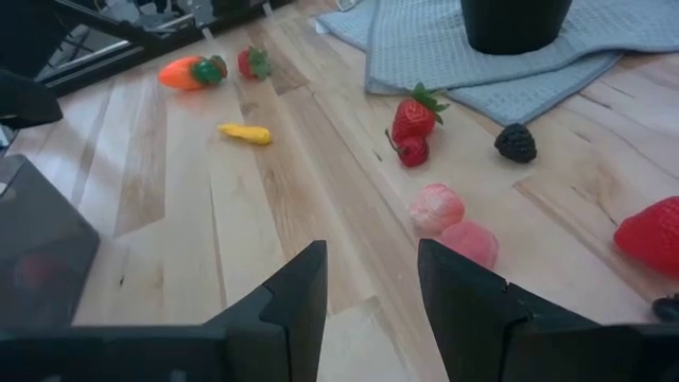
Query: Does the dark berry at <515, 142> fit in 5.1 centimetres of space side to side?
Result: Yes.
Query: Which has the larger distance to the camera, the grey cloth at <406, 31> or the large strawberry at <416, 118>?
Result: The grey cloth.
